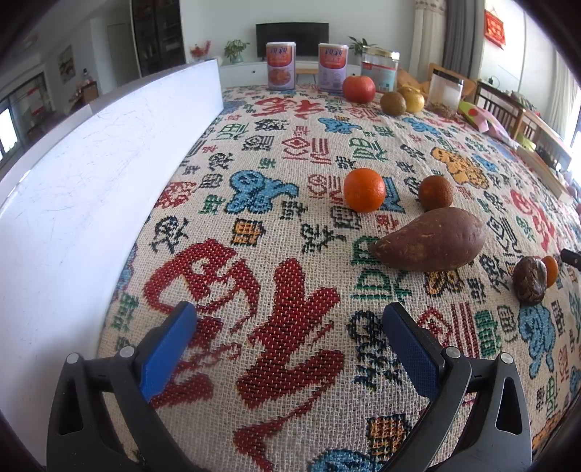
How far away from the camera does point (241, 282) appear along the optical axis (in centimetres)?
12.7

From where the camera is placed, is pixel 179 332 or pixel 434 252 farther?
pixel 434 252

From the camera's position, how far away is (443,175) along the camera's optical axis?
8.08 inches

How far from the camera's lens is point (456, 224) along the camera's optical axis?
108 mm

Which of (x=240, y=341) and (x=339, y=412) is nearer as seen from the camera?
(x=339, y=412)

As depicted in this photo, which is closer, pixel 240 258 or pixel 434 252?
pixel 434 252

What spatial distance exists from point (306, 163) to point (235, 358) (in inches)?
6.92

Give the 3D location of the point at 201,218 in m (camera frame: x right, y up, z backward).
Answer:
(-0.066, 0.017, -0.161)

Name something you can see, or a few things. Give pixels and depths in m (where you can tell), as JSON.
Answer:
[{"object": "small orange", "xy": [551, 271]}, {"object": "red apple", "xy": [358, 88], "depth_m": 0.338}, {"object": "darker mandarin", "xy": [435, 192], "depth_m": 0.147}, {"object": "wrinkled dark fruit", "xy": [529, 280]}, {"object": "sweet potato", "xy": [432, 240], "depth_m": 0.109}]

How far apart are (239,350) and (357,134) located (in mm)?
271

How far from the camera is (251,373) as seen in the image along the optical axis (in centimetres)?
9.3

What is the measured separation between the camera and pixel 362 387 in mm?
87

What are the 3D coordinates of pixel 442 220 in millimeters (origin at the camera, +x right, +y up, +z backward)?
(92, 12, -110)

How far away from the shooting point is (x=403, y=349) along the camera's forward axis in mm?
81

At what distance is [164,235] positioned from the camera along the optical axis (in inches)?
5.91

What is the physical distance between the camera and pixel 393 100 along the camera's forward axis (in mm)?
303

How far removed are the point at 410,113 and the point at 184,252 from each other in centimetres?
47.5

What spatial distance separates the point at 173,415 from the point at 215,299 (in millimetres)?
71
